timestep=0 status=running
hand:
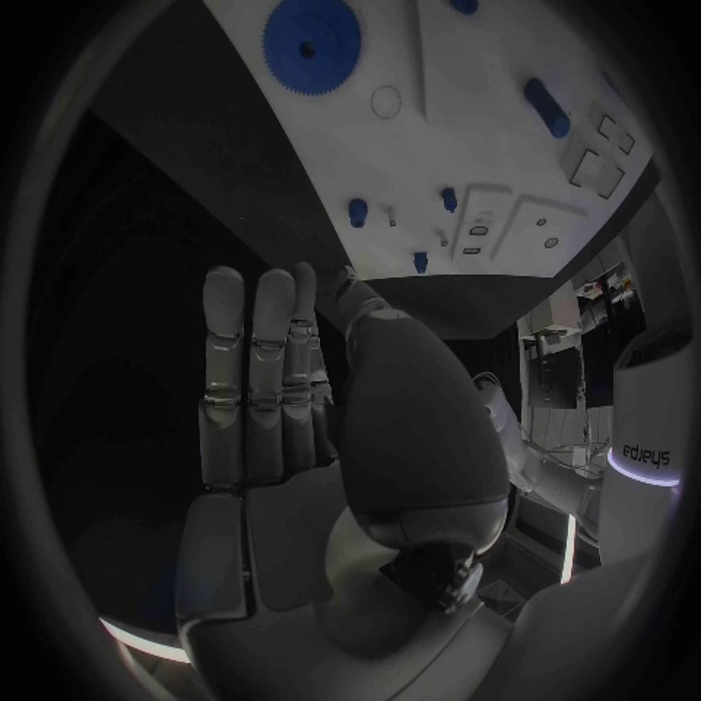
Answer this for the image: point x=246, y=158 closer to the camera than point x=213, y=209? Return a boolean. True
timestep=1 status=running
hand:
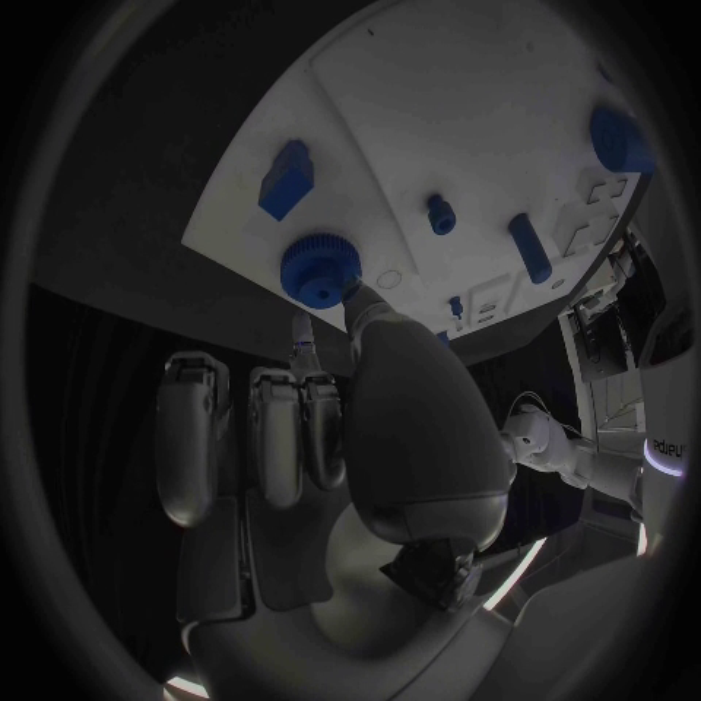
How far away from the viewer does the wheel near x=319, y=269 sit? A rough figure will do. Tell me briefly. Roughly 12 centimetres from the viewpoint.
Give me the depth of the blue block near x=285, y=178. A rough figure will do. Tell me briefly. Its depth is about 6 centimetres.
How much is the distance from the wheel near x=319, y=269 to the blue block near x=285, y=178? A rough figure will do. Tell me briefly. Close to 6 centimetres.
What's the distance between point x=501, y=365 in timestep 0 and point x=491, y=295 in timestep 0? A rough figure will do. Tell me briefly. Roughly 126 centimetres.
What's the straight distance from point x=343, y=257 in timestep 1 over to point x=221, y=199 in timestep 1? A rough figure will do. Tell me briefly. roughly 8 centimetres
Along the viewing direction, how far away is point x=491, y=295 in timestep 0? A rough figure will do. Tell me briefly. Maybe 35 centimetres.
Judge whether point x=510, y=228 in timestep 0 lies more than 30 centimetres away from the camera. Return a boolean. False
